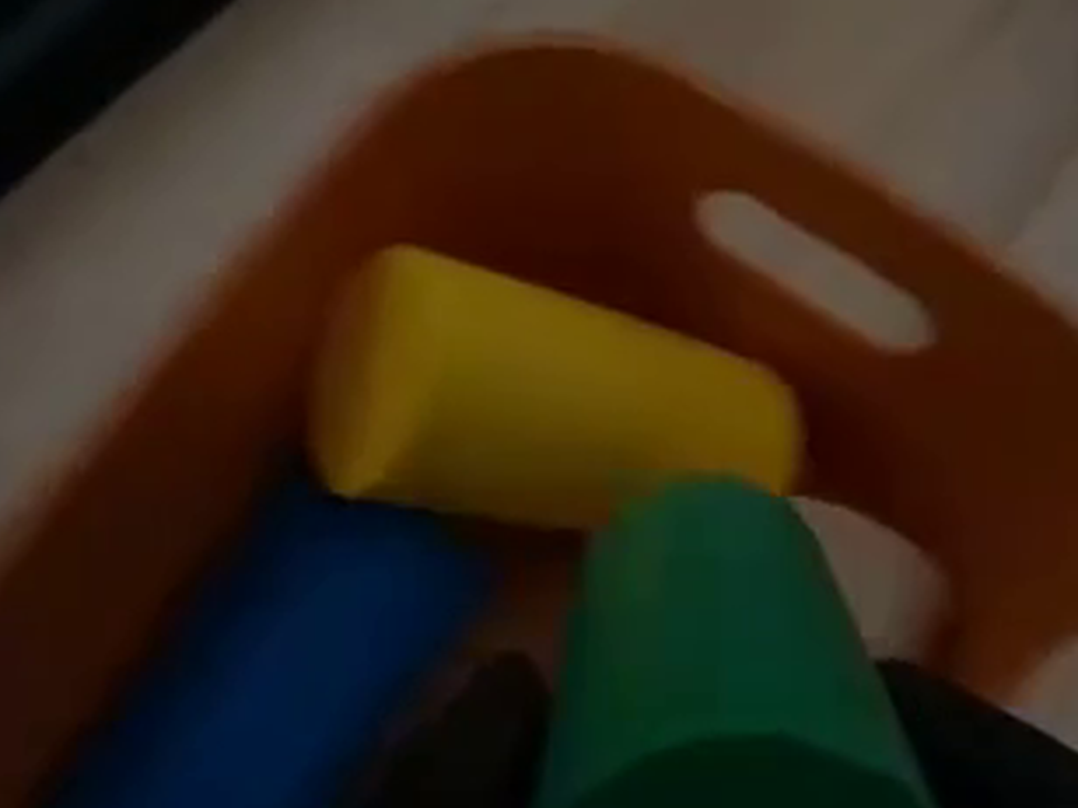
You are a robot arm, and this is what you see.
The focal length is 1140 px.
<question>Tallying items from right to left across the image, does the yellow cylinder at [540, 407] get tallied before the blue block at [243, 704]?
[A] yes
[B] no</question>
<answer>A</answer>
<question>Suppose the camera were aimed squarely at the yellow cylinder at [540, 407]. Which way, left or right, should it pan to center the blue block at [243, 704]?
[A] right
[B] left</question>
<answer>B</answer>
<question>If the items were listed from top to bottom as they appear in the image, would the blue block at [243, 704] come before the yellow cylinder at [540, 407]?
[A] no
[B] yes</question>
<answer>A</answer>
